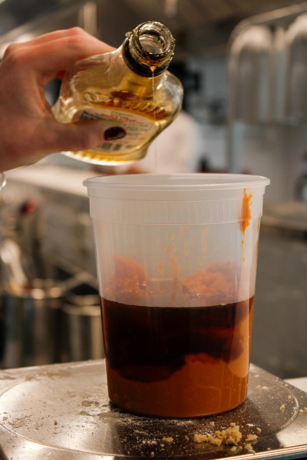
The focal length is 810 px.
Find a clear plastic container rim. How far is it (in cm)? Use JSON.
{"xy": [177, 181], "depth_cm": 54.3}
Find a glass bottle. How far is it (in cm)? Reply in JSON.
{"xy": [124, 94], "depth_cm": 52.5}
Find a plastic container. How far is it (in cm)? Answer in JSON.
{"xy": [177, 288], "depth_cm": 46.6}
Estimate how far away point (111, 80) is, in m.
0.525
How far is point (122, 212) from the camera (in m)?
0.471
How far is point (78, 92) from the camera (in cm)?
54.3
